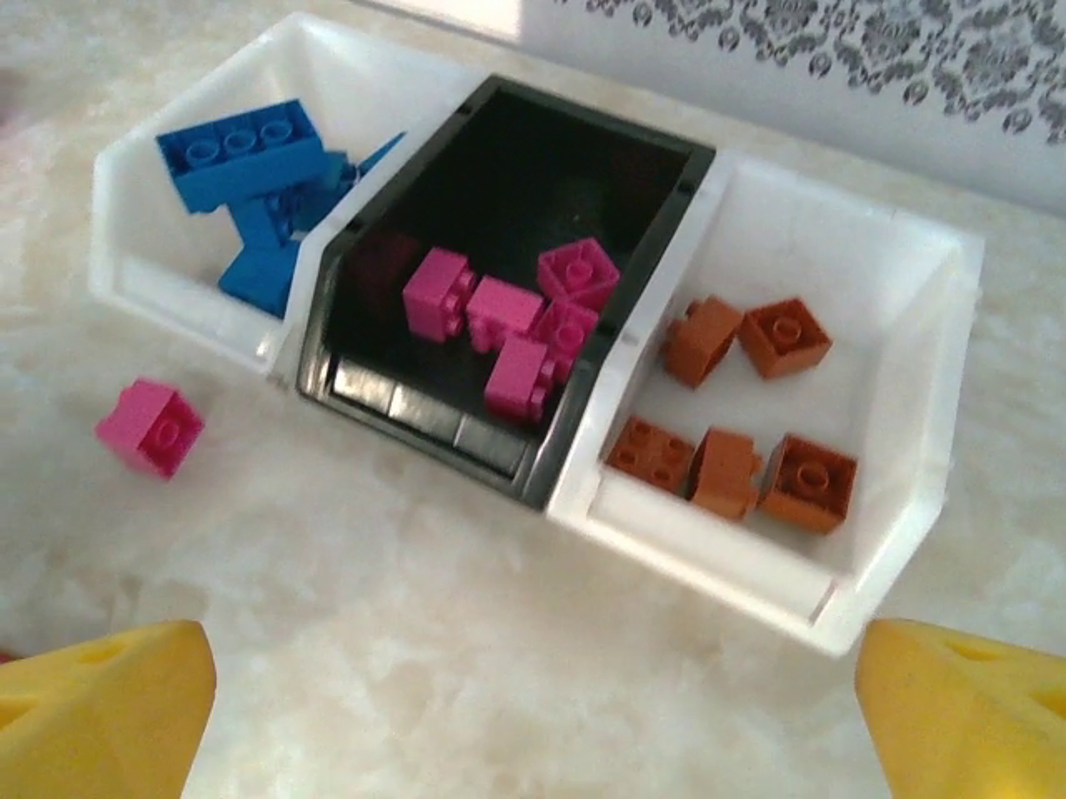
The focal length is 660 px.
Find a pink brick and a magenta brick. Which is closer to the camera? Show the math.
Pink brick: pixel (438, 290), depth ≈ 30.9 cm
Magenta brick: pixel (154, 428), depth ≈ 27.6 cm
Depths: 27.6 < 30.9
Closer to the camera: magenta brick
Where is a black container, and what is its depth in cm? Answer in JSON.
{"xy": [527, 173], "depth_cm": 34.6}
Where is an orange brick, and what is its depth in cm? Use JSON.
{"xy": [650, 453], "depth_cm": 28.0}
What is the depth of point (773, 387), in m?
0.324
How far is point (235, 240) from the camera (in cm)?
36.3
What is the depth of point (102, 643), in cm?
8.3
